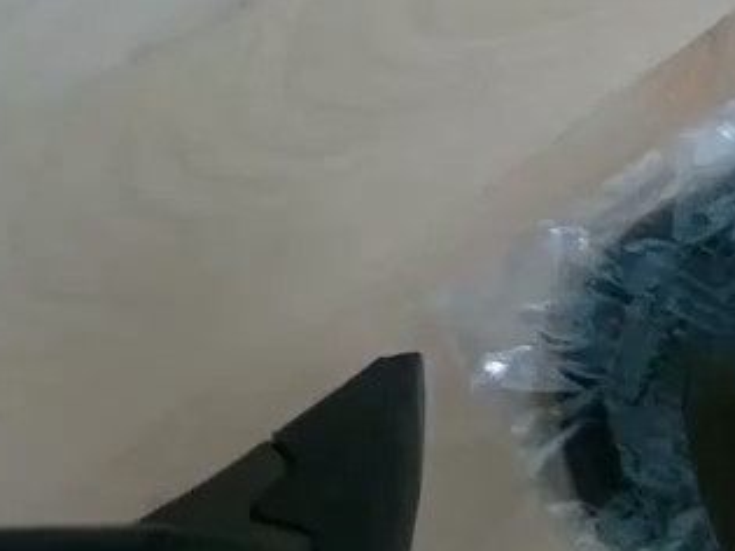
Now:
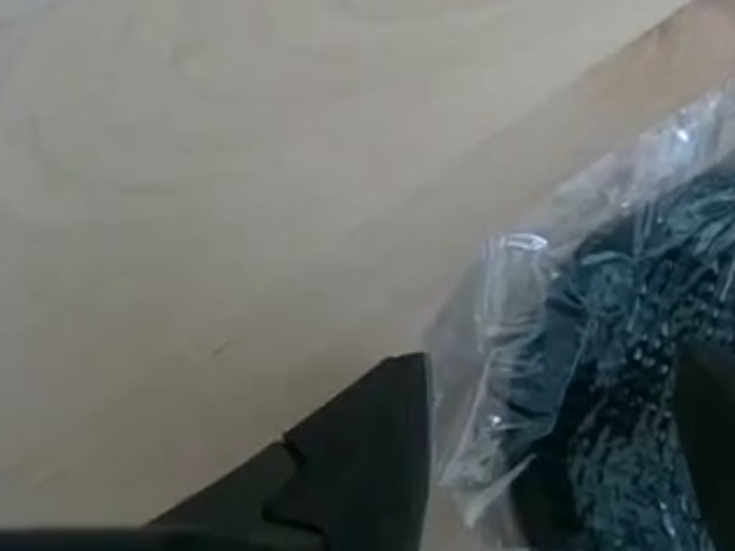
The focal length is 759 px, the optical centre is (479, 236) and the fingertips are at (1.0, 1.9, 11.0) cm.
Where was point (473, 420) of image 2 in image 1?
[530, 385]
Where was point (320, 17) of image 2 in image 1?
[404, 40]
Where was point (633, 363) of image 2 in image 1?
[673, 338]
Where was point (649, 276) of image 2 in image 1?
[689, 261]
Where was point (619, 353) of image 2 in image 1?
[660, 330]
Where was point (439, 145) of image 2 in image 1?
[499, 148]
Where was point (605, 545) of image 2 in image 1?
[649, 499]
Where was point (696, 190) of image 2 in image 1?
[734, 182]
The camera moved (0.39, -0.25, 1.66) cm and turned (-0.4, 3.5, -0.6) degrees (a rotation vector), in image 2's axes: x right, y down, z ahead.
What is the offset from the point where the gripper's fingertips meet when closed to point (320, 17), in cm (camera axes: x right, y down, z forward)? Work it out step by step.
Same point in image 1: (404, 40)
Lens distortion: small
With the camera's turn undone = (404, 40) rotated by (0.4, -3.5, 0.6) degrees = (359, 32)
Disparity in x = 359 − 320 = 39 px
Pixels from centre = 359 − 479 = -120 px
Depth = (focal length × move right − pixels from centre × move ahead) / disparity = (759 × 0.39 − (-120) × 1.66) / 39 = (296.01 − (-199.2)) / 39 = 495.21 / 39 = 12.7 cm
Right of the camera = (x − centre x) × depth / focal length = (320 − 479) × 12.7 / 759 = -2.7 cm
Down from the camera = (y − centre y) × depth / focal length = (17 − 236) × 12.7 / 759 = -3.7 cm
From the fingertips = (right, down, depth) − fingertips = (-2.7, -3.7, 12.7) − (1.0, 1.9, 11.0) = (-3.7, -5.6, 1.7) cm
Would the fingertips close on that exact spot? no
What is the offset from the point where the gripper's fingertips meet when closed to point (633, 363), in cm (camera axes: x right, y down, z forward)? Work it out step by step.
Same point in image 1: (673, 338)
Lens distortion: small
With the camera's turn undone = (673, 338) rotated by (0.4, -3.5, 0.6) degrees = (623, 333)
Disparity in y = 333 − 363 = -30 px
Pixels from centre = 333 − 236 = 97 px
Depth = (focal length × move down − pixels from centre × move ahead) / disparity = (759 × (-0.25) − 97 × 1.66) / (-30) = (-189.75 − 161.02) / (-30) = -350.77 / (-30) = 11.7 cm
Right of the camera = (x − centre x) × depth / focal length = (633 − 479) × 11.7 / 759 = 2.4 cm
Down from the camera = (y − centre y) × depth / focal length = (363 − 236) × 11.7 / 759 = 2.0 cm
From the fingertips = (right, down, depth) − fingertips = (2.4, 2.0, 11.7) − (1.0, 1.9, 11.0) = (1.4, 0.1, 0.7) cm
Would the fingertips close on that exact spot? maybe
